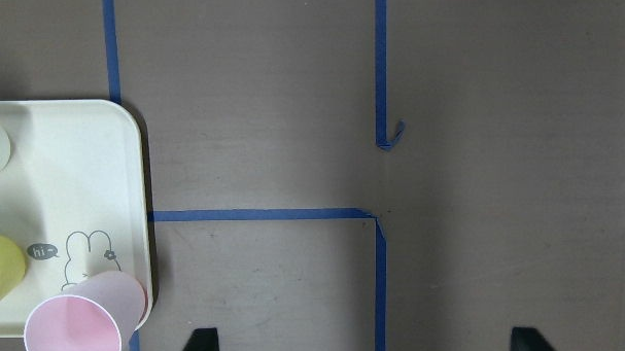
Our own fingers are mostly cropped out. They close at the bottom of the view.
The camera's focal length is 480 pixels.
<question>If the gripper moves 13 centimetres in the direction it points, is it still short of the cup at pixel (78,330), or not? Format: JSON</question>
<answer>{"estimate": true}</answer>
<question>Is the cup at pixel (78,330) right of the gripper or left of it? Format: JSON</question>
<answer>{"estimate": "left"}</answer>
